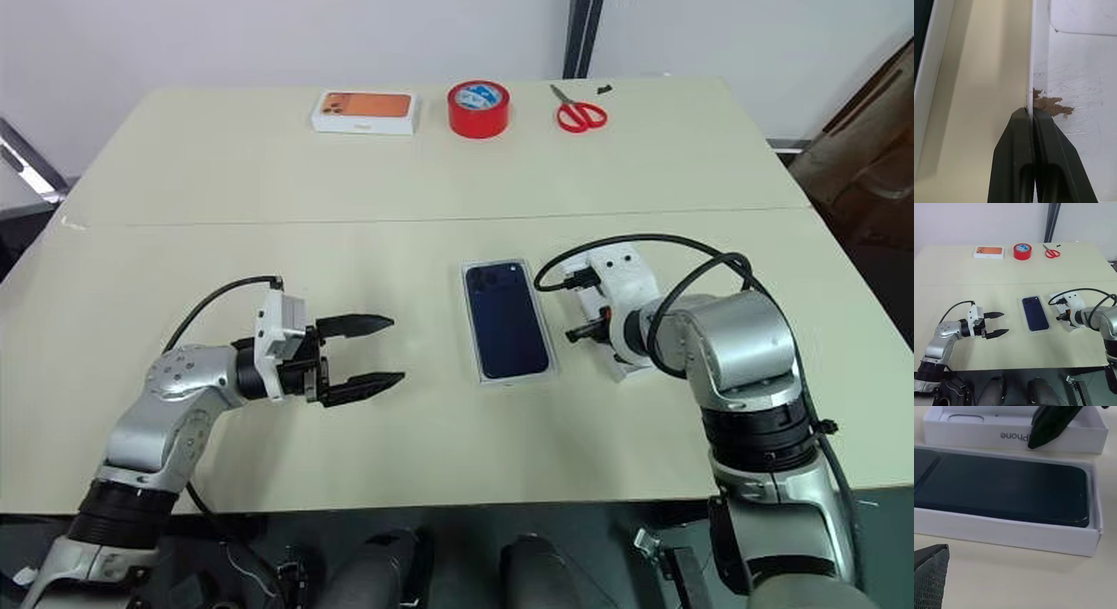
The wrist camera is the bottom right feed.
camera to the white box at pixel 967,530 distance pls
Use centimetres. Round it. 21 centimetres.
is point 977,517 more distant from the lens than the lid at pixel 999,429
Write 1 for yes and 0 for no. 0
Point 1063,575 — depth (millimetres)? 189 millimetres.
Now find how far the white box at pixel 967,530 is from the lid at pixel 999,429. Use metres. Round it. 0.14 metres.
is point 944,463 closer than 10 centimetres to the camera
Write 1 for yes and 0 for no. 0
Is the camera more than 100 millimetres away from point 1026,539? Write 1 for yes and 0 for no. 1
